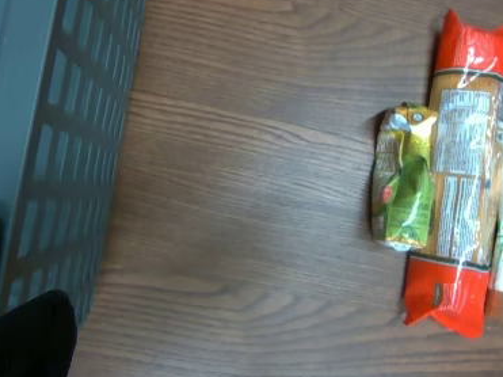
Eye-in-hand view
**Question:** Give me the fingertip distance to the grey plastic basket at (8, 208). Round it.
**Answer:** The Euclidean distance from the gripper fingertips to the grey plastic basket at (8, 208) is 6 in.

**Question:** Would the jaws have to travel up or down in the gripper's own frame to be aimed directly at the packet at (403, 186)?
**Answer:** In the gripper frame, the vertical direction toward the packet at (403, 186) is down.

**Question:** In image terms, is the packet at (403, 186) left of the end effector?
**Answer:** no

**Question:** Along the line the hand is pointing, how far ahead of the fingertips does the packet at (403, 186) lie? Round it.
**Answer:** The approach-axis offset between the TCP and the packet at (403, 186) is 11 in.

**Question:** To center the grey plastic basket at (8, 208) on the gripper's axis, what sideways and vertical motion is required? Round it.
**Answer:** In gripper coordinates, pointing the fingers straight at the grey plastic basket at (8, 208) calls for a shift of 5 in to the left and 1 in down.

